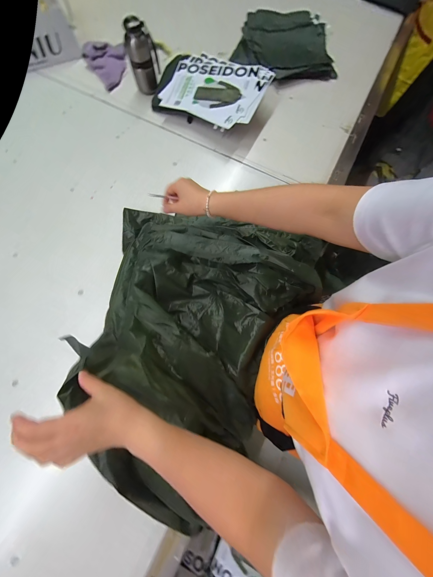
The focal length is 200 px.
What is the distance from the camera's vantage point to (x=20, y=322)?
1.718 ft

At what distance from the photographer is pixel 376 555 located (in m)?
0.134

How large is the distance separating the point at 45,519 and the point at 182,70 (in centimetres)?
128.2

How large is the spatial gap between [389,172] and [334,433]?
2357 mm

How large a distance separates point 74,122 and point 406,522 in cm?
108.5

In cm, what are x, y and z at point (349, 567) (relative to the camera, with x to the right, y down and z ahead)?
(9.4, 19.7, 14.7)

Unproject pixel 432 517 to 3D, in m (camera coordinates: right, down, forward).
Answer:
(0.120, 0.128, 0.116)

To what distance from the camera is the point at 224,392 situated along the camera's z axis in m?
0.444

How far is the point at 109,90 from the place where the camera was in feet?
2.299

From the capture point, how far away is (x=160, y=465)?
0.879ft

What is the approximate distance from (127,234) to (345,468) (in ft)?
1.982

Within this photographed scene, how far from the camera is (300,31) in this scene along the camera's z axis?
32.88 inches

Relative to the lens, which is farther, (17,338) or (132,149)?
(132,149)

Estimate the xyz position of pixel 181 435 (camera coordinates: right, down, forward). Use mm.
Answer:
(-50, 210, 292)

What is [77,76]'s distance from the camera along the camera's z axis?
0.700 metres

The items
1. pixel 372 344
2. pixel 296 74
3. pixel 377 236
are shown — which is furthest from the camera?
pixel 296 74

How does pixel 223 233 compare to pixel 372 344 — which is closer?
pixel 372 344

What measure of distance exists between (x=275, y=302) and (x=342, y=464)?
33.9cm

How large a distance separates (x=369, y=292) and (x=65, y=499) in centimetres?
74.3

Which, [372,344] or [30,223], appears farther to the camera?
[30,223]

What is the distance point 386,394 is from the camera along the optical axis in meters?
0.170

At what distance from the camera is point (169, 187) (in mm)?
400

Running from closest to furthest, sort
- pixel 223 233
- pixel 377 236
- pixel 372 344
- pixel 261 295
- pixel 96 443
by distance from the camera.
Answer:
pixel 372 344 → pixel 377 236 → pixel 96 443 → pixel 261 295 → pixel 223 233
